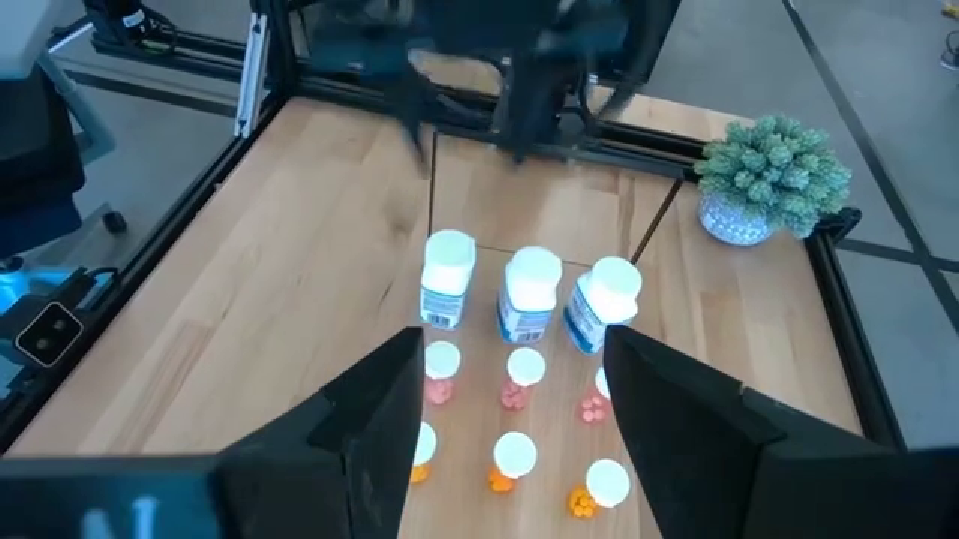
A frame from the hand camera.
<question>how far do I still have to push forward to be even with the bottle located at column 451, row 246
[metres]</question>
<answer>about 0.269 metres</answer>
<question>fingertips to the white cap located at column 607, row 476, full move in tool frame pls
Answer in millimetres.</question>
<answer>71 millimetres to the right / 176 millimetres down / 142 millimetres forward</answer>
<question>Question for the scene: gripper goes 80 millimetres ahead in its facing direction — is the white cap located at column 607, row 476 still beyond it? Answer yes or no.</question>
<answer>yes</answer>
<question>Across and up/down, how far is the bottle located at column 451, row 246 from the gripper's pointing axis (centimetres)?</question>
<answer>3.3 centimetres to the left / 6.4 centimetres down</answer>
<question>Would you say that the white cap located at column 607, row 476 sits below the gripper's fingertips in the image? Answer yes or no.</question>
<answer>yes</answer>
